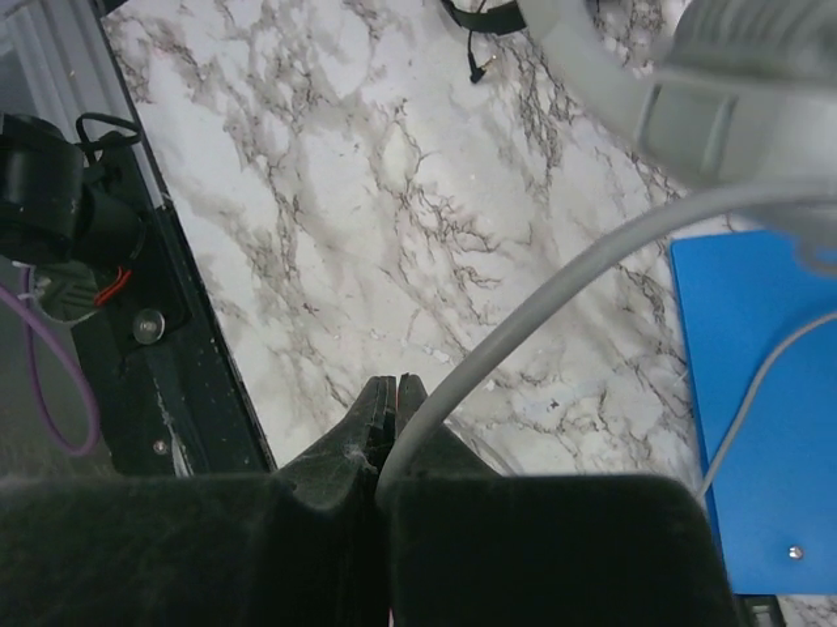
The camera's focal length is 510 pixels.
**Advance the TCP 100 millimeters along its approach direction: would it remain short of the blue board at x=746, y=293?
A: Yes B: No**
A: Yes

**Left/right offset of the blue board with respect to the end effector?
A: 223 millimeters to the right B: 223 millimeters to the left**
A: 223 millimeters to the right

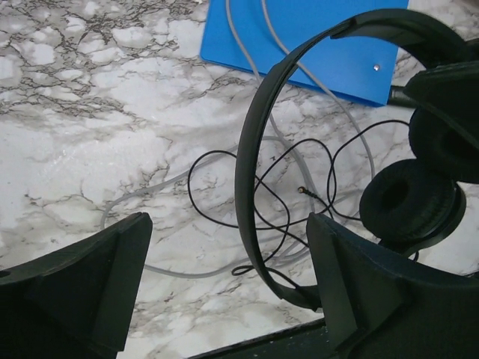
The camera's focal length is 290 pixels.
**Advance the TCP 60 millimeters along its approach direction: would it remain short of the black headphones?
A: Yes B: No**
B: No

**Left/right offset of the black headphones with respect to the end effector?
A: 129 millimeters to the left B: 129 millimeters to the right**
B: 129 millimeters to the right

